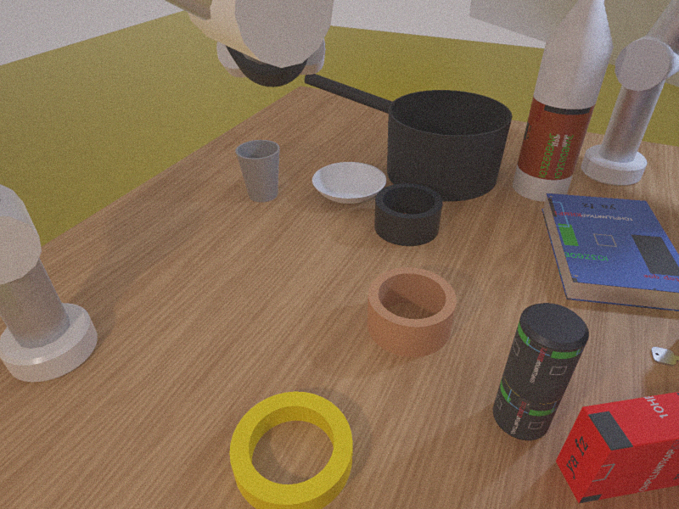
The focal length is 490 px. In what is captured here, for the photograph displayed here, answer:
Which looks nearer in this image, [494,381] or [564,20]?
[494,381]

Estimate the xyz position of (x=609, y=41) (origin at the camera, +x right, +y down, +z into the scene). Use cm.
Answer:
(36.5, -28.8, 65.7)

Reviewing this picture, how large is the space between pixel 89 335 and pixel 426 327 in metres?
0.370

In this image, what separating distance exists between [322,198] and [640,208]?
481 mm

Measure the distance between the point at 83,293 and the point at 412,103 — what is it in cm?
61.8

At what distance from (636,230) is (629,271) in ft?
0.332

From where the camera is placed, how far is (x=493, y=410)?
18.71 inches

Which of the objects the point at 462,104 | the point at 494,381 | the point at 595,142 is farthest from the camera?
the point at 595,142

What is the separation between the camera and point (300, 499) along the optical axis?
0.394 meters

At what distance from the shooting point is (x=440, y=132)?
92.5 cm

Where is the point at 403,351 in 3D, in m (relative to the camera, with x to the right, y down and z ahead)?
(0.071, 0.107, 0.536)

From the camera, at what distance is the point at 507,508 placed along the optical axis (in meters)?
0.409

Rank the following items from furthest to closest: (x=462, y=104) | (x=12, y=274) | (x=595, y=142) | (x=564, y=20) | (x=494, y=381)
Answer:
(x=595, y=142) > (x=462, y=104) > (x=564, y=20) > (x=494, y=381) > (x=12, y=274)

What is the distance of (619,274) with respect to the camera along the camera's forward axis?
60.1 centimetres

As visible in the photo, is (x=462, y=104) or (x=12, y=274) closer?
(x=12, y=274)

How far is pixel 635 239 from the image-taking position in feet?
2.158

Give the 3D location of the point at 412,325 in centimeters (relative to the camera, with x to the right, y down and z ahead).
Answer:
(7.6, 7.5, 51.2)

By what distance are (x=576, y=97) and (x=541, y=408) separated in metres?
0.470

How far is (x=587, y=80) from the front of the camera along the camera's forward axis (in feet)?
2.205

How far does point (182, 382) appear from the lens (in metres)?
0.516

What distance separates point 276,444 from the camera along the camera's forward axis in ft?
1.504

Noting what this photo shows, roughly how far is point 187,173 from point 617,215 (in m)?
0.705
